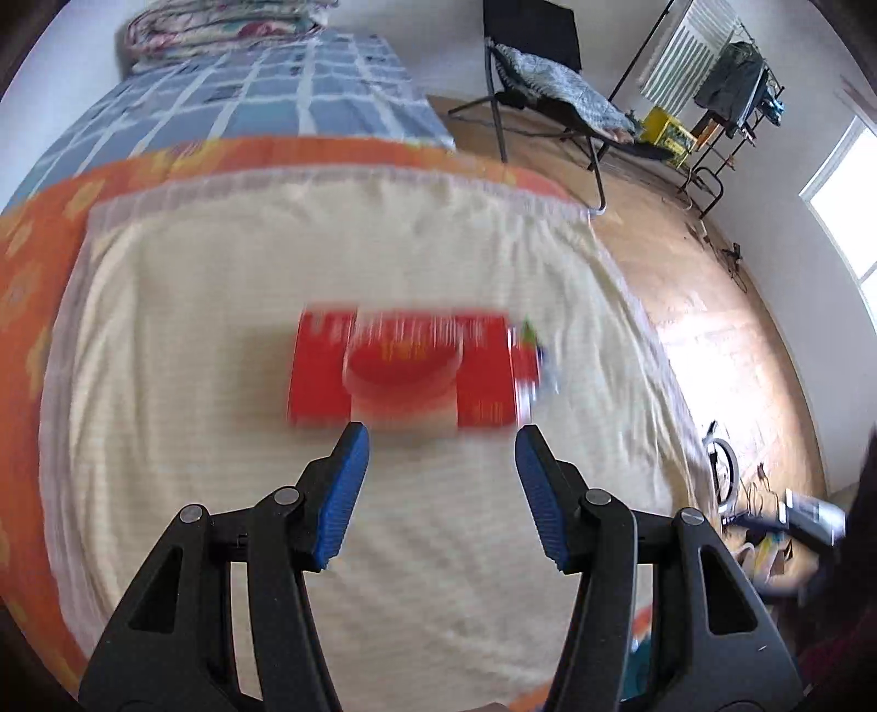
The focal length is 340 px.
Input: In camera depth, does carrying the red box @ (382, 369) to the blue checked cover @ (330, 82) take it farther from the lens or closer to the lens?
Output: farther
Input: Which way does the red box @ (382, 369) have to go in the picture to reach the blue checked cover @ (330, 82)? Up or down?
Output: up
